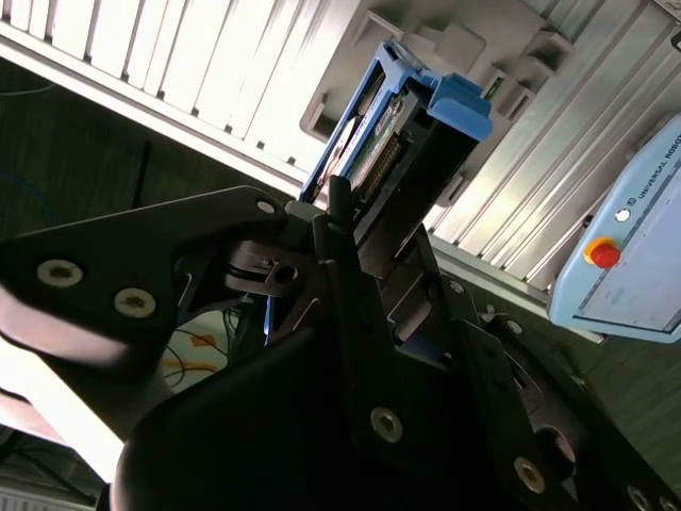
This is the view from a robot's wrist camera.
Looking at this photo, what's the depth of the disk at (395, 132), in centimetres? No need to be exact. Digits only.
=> 14
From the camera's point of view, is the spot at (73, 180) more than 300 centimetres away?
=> Nope.
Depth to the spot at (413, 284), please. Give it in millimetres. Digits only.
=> 130
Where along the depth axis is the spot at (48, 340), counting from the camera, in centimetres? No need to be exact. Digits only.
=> 7
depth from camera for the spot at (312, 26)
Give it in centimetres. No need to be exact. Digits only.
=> 42
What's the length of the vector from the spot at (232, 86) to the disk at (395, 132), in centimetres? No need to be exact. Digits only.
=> 37
